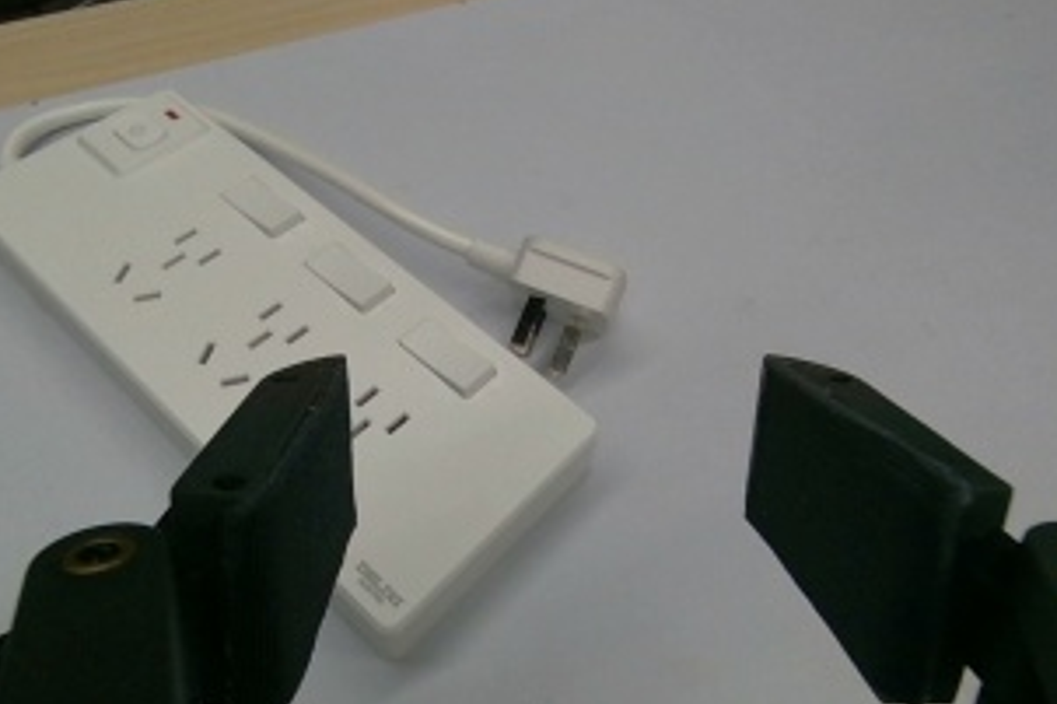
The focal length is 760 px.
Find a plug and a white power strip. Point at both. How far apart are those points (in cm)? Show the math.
Plug: pixel (572, 281), depth ≈ 23.9 cm
White power strip: pixel (201, 271), depth ≈ 24.1 cm
Difference in the image plane ≈ 11.8 cm
Depth difference = 24.1 - 23.9 = 0.2 cm
Distance = √(difference in the image plane² + depth difference²) = √(11.8² + 0.2²) = 11.8 cm
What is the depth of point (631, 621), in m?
0.216
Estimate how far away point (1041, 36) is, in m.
0.390
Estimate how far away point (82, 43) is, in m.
0.371
